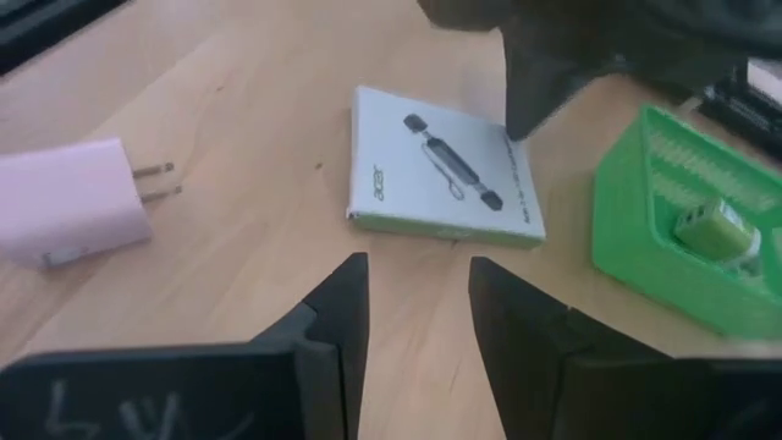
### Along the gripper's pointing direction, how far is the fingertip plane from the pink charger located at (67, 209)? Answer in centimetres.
3.6 cm

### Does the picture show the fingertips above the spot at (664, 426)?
yes

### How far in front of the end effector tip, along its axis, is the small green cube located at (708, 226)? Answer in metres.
0.155 m

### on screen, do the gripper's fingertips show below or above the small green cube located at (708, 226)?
below

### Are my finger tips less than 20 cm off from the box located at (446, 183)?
yes

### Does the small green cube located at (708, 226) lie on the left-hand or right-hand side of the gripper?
right

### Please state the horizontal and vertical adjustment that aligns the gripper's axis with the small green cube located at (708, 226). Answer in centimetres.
right: 20.8 cm / down: 4.6 cm

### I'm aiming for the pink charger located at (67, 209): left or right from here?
left

